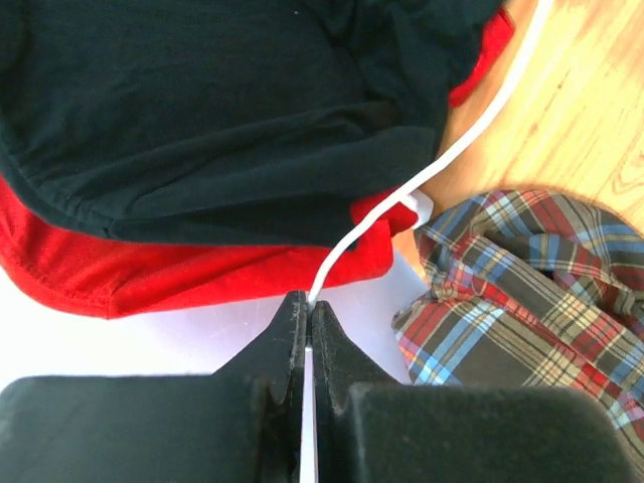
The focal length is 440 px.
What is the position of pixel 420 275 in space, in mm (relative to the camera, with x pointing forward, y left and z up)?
(547, -122, -42)

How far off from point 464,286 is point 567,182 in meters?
0.120

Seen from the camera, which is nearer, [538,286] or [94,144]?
[94,144]

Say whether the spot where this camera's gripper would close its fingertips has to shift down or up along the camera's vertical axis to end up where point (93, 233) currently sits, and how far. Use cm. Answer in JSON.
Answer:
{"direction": "up", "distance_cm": 2.4}

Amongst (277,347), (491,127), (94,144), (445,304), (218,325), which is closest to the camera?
(277,347)

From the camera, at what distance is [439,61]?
39.9 cm

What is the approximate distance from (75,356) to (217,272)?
21.2cm

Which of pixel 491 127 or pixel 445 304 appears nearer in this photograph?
pixel 445 304

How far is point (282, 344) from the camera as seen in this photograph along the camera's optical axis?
0.094m

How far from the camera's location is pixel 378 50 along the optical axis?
18.09 inches

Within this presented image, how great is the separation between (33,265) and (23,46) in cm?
13.8

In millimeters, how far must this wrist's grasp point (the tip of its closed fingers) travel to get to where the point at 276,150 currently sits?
167

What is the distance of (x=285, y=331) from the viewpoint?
102mm

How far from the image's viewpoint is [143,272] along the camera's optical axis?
298 mm

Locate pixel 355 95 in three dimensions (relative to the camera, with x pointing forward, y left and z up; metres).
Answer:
(0.420, -0.032, 0.141)

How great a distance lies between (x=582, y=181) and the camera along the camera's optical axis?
34.6 cm

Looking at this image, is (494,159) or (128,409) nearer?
(128,409)

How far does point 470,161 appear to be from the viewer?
0.432 m

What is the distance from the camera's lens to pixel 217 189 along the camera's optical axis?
0.255 metres

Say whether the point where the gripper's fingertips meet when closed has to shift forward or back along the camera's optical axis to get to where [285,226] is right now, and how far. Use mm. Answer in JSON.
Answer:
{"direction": "forward", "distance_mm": 148}

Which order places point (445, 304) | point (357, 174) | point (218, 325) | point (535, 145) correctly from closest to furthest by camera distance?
1. point (357, 174)
2. point (445, 304)
3. point (535, 145)
4. point (218, 325)

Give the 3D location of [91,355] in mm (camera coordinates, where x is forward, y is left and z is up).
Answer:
(418, 227, -112)

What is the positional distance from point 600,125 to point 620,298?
5.05 inches

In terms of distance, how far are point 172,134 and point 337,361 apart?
0.237 metres

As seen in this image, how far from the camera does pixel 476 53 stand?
37.6 centimetres

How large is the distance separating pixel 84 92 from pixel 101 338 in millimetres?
264

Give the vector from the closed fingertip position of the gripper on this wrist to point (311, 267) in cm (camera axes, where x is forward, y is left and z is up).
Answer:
(19.3, 0.5, 0.0)
